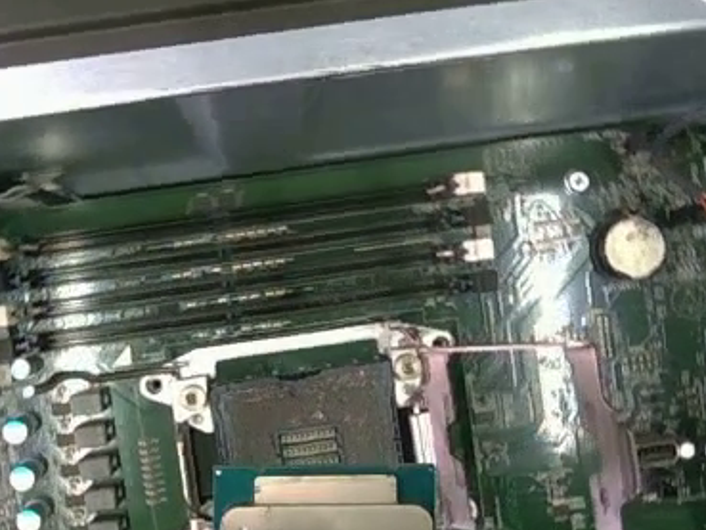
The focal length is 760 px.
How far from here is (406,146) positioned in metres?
0.245

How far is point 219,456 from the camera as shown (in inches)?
9.50

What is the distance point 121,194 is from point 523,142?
13.3 cm

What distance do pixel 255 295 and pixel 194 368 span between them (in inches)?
1.22

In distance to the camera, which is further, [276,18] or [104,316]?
[104,316]

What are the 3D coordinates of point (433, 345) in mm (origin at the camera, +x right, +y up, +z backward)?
(26, -26, -250)

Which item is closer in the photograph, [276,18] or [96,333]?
[276,18]

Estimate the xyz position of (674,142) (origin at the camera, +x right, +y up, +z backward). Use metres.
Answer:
(0.106, 0.041, -0.262)

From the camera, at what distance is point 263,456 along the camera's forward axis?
0.243 m

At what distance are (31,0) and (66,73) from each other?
1.0cm

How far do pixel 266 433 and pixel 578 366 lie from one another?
4.16 inches

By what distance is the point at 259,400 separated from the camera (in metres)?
0.243

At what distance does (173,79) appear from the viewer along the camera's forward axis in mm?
98

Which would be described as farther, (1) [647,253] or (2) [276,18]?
(1) [647,253]

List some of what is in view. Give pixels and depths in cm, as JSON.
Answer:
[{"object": "open socket", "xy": [293, 433], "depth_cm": 24.4}]

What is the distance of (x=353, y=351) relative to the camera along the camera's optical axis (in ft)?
0.812

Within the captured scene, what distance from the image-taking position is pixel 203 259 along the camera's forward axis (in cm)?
24.2

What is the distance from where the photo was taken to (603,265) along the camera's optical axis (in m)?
0.257
